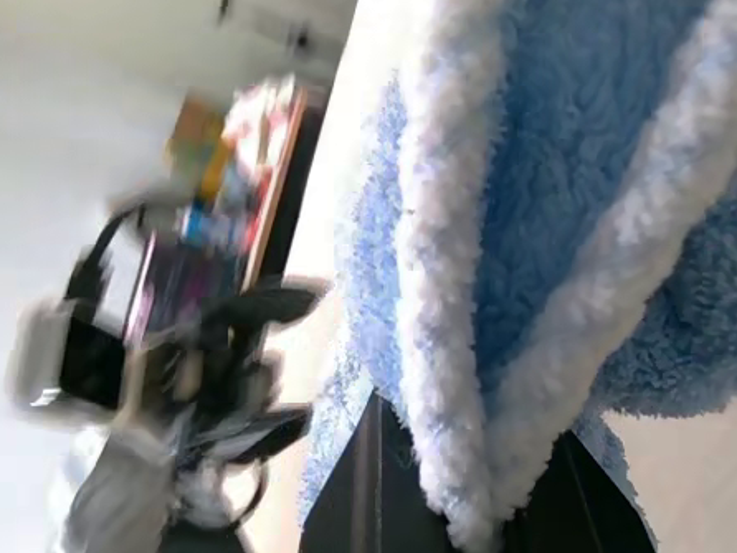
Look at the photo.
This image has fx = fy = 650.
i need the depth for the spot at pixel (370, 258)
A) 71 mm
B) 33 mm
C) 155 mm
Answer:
A) 71 mm
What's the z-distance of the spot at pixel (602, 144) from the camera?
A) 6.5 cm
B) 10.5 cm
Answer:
A) 6.5 cm
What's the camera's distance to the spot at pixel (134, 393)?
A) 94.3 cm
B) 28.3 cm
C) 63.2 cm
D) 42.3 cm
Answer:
B) 28.3 cm
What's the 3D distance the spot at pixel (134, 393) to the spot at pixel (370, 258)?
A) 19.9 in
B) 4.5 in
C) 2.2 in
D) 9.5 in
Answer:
D) 9.5 in
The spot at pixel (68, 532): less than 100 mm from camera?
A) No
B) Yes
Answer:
A) No
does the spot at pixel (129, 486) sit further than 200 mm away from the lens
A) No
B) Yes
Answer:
B) Yes
